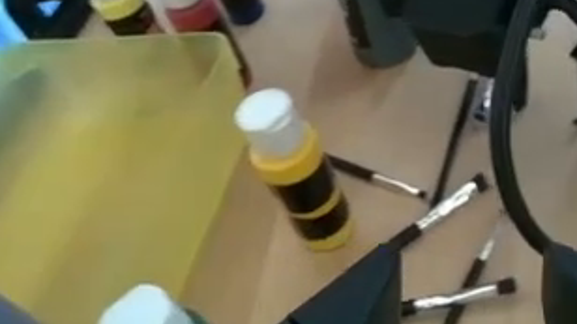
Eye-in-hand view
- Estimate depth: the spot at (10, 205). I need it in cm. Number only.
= 46.4
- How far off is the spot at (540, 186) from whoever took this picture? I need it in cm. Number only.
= 32.4
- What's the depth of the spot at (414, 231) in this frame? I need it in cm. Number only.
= 32.7
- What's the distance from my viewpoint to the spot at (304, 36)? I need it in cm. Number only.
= 49.1
